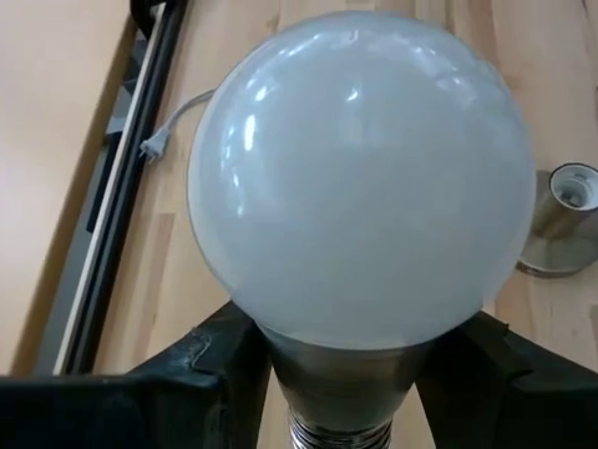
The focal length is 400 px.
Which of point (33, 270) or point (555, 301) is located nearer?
point (555, 301)

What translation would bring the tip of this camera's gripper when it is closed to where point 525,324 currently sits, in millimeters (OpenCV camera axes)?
(180, 66, 228)

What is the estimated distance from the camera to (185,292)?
1.353 feet

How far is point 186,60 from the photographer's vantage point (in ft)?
1.806

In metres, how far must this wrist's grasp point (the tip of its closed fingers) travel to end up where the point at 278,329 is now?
0.044

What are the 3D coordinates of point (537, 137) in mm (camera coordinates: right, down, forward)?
(243, -88, 403)

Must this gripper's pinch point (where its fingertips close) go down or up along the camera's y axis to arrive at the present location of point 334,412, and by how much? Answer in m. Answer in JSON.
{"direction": "down", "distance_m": 0.021}

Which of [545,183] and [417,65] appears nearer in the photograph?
[417,65]

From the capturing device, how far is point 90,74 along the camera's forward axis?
22.34 inches

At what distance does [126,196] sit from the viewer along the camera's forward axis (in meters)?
0.465

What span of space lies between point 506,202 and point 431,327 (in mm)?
23

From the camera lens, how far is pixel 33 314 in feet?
1.413

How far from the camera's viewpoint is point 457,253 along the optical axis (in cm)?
6.1

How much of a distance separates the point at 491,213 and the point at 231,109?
4.5 centimetres

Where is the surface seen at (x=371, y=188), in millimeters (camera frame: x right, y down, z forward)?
(11, -5, 60)

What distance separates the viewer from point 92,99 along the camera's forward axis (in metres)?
0.546

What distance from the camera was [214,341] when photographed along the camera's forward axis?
6.9 centimetres

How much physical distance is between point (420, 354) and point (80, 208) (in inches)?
20.10

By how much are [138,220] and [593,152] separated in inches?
18.90

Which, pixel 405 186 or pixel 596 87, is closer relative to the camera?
pixel 405 186

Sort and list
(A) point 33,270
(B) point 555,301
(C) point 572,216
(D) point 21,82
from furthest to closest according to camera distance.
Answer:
(D) point 21,82
(A) point 33,270
(B) point 555,301
(C) point 572,216

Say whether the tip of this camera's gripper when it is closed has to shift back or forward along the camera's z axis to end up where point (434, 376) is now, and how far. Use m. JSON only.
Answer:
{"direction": "back", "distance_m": 0.028}

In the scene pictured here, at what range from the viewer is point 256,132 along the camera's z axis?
0.064 meters

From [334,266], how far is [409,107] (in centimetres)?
2.6

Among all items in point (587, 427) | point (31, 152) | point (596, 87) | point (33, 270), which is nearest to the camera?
point (587, 427)

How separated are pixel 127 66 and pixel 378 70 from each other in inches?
24.50

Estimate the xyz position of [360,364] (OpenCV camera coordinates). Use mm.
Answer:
(11, 24, 69)
